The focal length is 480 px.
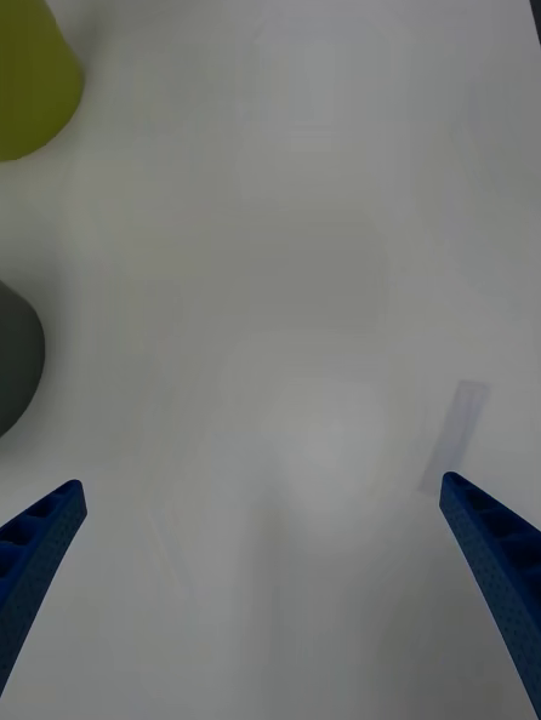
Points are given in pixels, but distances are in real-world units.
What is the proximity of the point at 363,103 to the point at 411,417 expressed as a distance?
283mm

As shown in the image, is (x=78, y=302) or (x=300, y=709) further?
(x=78, y=302)

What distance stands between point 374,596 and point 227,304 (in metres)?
0.237

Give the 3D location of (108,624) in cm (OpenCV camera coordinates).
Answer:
(-11.3, 18.5, 33.1)

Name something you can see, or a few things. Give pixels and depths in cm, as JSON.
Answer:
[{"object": "green bin", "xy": [15, 76], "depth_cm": 41.5}]

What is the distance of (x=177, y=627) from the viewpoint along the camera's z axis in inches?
12.65

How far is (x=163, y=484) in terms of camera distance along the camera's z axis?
356 mm

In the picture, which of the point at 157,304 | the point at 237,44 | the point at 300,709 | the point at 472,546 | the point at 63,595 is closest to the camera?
the point at 472,546

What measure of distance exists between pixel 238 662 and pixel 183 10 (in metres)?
0.603

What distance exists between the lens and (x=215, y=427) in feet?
1.185

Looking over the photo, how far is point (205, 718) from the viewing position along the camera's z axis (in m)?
0.298

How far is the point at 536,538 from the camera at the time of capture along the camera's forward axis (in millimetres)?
118

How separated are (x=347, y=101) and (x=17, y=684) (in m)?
0.531

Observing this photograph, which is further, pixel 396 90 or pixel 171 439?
pixel 396 90

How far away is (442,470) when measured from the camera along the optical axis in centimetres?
32.0

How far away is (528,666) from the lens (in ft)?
0.316

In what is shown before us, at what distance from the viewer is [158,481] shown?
0.356m

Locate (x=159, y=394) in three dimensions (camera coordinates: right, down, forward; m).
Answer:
(-0.088, 0.027, 0.378)
